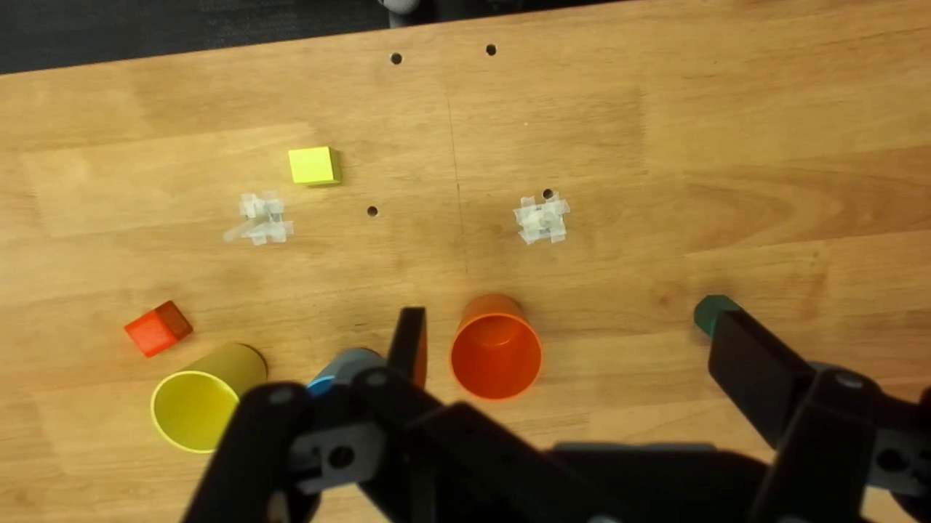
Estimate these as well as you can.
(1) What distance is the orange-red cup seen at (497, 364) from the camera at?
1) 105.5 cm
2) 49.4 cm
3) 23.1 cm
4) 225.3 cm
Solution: 2) 49.4 cm
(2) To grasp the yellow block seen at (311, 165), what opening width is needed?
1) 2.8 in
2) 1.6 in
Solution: 2) 1.6 in
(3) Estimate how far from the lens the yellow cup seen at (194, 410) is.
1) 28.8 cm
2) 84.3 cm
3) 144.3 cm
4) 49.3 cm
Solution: 4) 49.3 cm
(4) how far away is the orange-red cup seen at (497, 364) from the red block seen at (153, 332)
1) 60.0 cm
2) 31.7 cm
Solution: 2) 31.7 cm
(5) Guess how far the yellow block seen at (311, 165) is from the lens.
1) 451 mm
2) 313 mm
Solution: 1) 451 mm
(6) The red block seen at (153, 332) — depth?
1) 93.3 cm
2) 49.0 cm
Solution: 2) 49.0 cm
